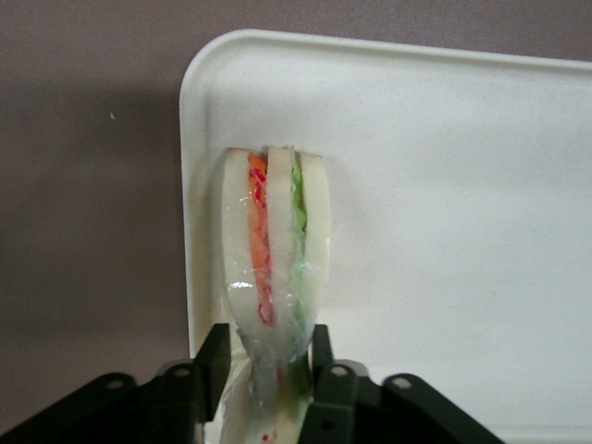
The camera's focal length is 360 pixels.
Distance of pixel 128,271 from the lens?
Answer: approx. 20.8 cm
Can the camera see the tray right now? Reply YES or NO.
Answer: YES
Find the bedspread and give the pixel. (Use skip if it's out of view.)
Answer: skip
